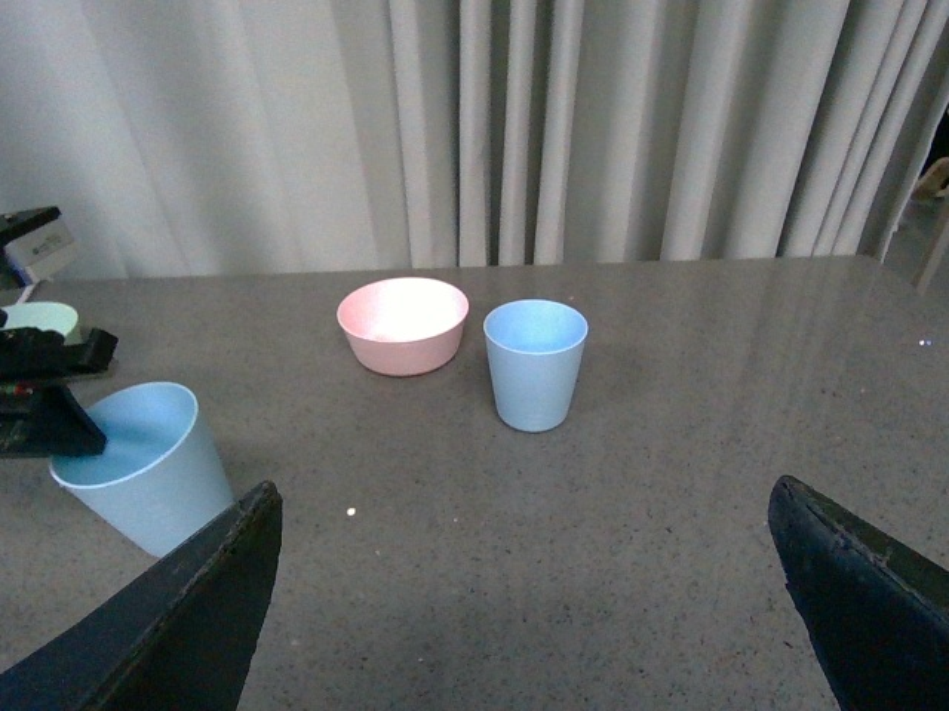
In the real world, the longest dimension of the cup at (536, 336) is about 4.0 in.
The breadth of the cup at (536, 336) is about 2.5 in.
